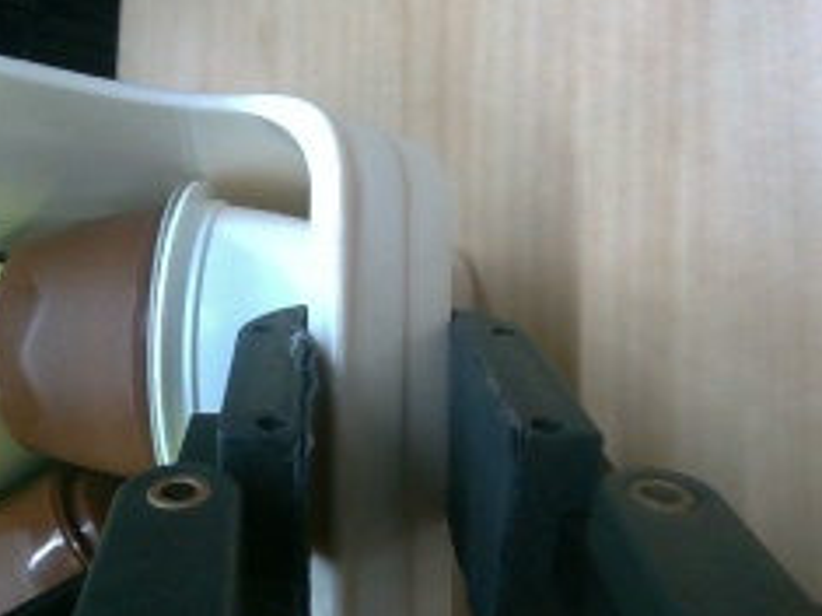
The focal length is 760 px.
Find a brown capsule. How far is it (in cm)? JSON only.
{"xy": [82, 341], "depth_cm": 10.0}
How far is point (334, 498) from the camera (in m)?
0.083
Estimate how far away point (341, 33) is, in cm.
21.6
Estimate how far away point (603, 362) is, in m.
0.125
